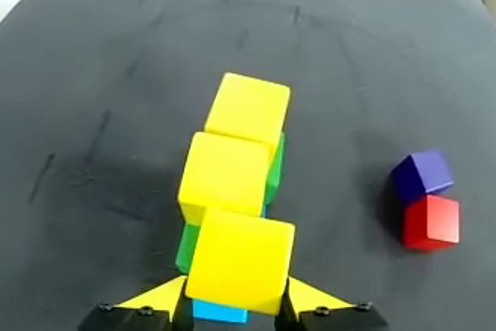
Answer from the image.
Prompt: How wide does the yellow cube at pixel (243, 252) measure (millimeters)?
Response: 29 mm

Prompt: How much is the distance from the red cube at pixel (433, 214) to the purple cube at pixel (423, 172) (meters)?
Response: 0.030 m

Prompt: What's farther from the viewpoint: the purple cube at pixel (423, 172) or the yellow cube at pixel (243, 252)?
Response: the purple cube

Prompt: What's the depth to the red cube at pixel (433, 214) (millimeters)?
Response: 176 mm

